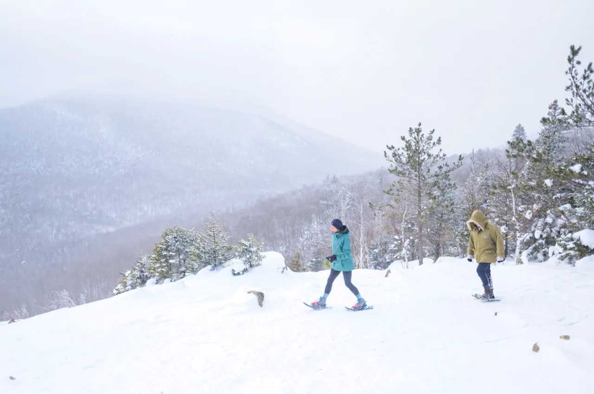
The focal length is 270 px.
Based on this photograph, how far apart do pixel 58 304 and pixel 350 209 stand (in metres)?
71.0

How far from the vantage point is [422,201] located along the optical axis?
58.4 feet

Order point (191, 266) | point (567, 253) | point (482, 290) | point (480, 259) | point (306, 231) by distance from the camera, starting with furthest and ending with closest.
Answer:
point (306, 231) → point (191, 266) → point (567, 253) → point (482, 290) → point (480, 259)

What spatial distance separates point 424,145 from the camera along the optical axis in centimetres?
1591

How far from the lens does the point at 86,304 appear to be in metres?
8.07

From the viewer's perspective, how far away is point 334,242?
609 cm

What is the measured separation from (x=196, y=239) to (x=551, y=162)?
16182mm

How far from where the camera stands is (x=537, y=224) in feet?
48.1

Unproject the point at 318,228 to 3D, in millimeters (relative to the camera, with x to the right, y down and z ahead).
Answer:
(4551, 6606, 57625)

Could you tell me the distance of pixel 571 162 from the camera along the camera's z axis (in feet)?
25.9

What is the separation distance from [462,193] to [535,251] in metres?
12.5

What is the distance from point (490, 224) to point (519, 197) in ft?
47.7

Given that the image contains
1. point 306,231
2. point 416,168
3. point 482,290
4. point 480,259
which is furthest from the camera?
point 306,231

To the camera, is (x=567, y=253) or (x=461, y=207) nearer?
(x=567, y=253)

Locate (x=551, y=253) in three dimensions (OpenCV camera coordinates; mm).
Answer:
(9517, 2112, 10234)

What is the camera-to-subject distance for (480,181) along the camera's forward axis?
790 inches

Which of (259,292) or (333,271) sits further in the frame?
(259,292)

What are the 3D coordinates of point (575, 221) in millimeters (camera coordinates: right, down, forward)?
(10630, 947, 10422)

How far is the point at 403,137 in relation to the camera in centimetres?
1622

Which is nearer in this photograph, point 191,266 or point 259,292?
point 259,292

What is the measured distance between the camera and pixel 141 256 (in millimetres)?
18938

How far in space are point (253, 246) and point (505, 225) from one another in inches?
622

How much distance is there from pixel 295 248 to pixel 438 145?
22.6 m
